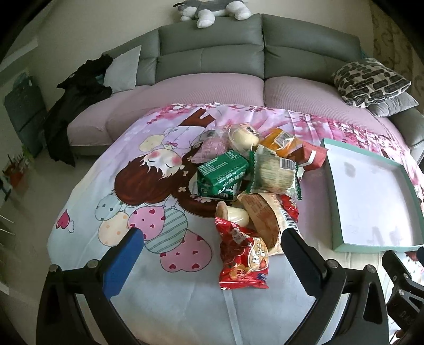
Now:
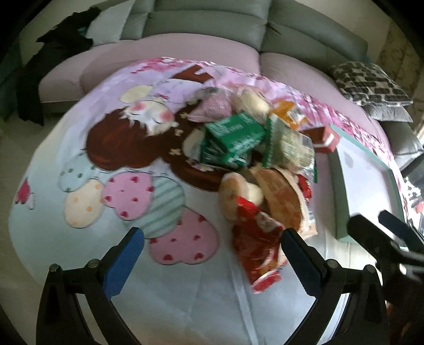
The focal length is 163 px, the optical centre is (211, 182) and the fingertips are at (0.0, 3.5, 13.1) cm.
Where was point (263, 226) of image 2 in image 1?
[236, 239]
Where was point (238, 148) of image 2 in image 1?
[222, 182]
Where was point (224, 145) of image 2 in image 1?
[210, 181]
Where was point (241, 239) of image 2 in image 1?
[228, 252]
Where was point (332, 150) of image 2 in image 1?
[320, 165]
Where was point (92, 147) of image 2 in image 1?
[119, 188]
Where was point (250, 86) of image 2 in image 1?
[239, 124]
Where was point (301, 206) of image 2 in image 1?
[278, 222]
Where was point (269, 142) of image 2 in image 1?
[252, 172]
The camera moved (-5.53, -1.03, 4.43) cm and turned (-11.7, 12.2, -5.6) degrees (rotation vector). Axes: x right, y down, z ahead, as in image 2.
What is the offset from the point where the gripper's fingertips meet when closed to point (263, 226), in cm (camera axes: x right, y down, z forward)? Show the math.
In image 1: (236, 239)
Lens distortion: small
Without the rotation = (236, 239) rotated by (11.7, -12.2, 5.6) degrees = (197, 204)
Disparity in x = 197 - 263 = -66 px
Pixels from centre = 197 - 211 = -14 px
Depth = (focal length * move right - pixels from centre * move ahead) / disparity = (163 * (-5.53) - (-14) * 4.43) / (-66) = (-901.39 - (-62.02)) / (-66) = -839.37 / (-66) = 12.7 cm
Right of the camera: about 4.4 cm
Down from the camera: about 3.6 cm
Offset = (right, down, depth) - fingertips = (4.4, 3.6, 12.7) - (0.0, 3.5, 13.1) = (4.4, 0.1, -0.4) cm
Would closing now pinch that exact spot? maybe
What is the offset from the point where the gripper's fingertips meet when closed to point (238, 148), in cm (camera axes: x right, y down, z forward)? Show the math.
In image 1: (222, 182)
Lens distortion: small
Without the rotation = (222, 182) rotated by (11.7, -12.2, 5.6) degrees = (189, 147)
Disparity in x = 189 - 238 = -49 px
Pixels from centre = 189 - 211 = -22 px
Depth = (focal length * move right - pixels from centre * move ahead) / disparity = (163 * (-5.53) - (-22) * 4.43) / (-49) = (-901.39 - (-97.46)) / (-49) = -803.93 / (-49) = 16.4 cm
Right of the camera = (x - centre x) * depth / focal length = (238 - 211) * 16.4 / 163 = 2.7 cm
Down from the camera = (y - centre y) * depth / focal length = (148 - 182) * 16.4 / 163 = -3.4 cm
Offset = (right, down, depth) - fingertips = (2.7, -3.4, 16.4) - (0.0, 3.5, 13.1) = (2.7, -6.9, 3.3) cm
Would closing now pinch that exact spot? no
